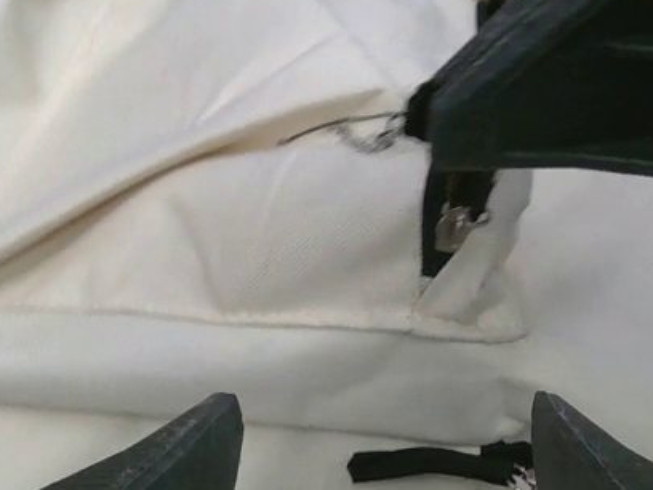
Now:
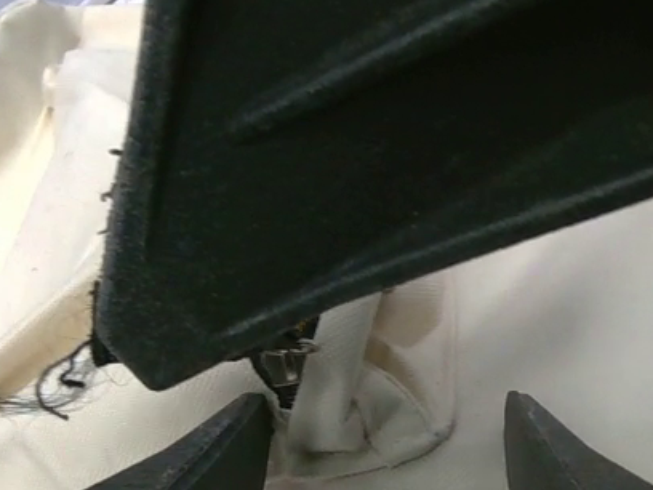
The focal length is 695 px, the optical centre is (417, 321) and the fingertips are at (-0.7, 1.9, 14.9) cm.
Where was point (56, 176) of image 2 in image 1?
out of view
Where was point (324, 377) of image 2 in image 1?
[472, 256]
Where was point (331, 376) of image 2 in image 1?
[478, 257]
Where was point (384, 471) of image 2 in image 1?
[479, 345]
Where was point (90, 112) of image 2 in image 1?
out of view
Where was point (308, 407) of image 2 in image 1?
[448, 277]
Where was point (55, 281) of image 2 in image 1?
[206, 79]
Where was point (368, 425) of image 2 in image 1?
[480, 307]
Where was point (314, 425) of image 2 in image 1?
[445, 293]
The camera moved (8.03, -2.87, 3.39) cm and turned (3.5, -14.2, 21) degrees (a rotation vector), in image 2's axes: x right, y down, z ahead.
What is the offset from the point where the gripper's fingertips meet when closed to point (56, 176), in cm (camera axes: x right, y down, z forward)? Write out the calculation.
Match in image 1: out of view, so can't triangulate
Depth by eye ≈ 23.7 cm
Right of the camera = (x - centre x) × depth / focal length = (56 - 417) × 23.7 / 695 = -12.3 cm
Down from the camera = (y - centre y) × depth / focal length = (176 - 321) × 23.7 / 695 = -4.9 cm
Offset = (right, down, depth) - fingertips = (-12.3, -4.9, 23.7) - (-0.7, 1.9, 14.9) = (-11.6, -6.8, 8.8) cm
Would closing now pinch that exact spot? no
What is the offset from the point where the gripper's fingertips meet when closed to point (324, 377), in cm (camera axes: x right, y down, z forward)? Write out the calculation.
Match in image 1: (472, 256)
Lens distortion: small
With the camera's turn undone = (472, 256) rotated by (-3.5, 14.2, -21) degrees = (627, 248)
Parallax in x = 627 - 324 = 303 px
Pixels from centre = 627 - 417 = 210 px
Depth = (focal length × move right - pixels from centre × move ahead) / parallax = (695 × 8.03 - 210 × 3.39) / 303 = (5580.85 - 711.9) / 303 = 4868.95 / 303 = 16.1 cm
Right of the camera = (x - centre x) × depth / focal length = (324 - 417) × 16.1 / 695 = -2.2 cm
Down from the camera = (y - centre y) × depth / focal length = (377 - 321) × 16.1 / 695 = 1.3 cm
Offset = (right, down, depth) - fingertips = (-2.2, 1.3, 16.1) - (-0.7, 1.9, 14.9) = (-1.5, -0.6, 1.2) cm
Would closing now pinch that exact spot? maybe
